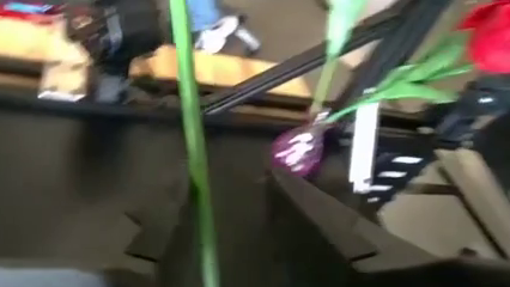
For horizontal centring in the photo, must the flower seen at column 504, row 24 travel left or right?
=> left
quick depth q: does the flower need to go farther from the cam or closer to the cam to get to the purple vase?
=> farther
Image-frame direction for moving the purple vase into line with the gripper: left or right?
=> left
